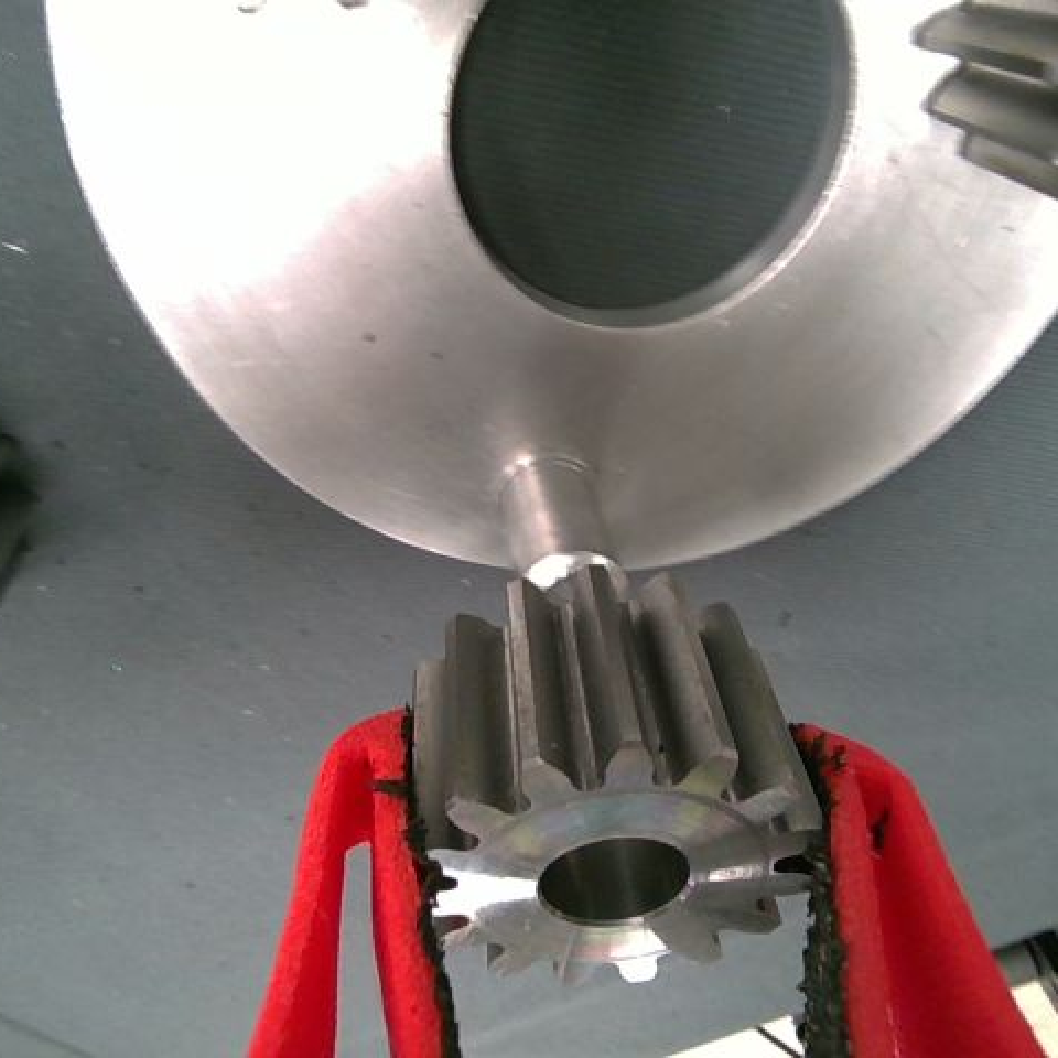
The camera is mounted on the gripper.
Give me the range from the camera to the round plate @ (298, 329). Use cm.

11.6

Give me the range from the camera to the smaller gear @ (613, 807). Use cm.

7.9

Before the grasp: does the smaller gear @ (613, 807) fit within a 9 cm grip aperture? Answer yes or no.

yes

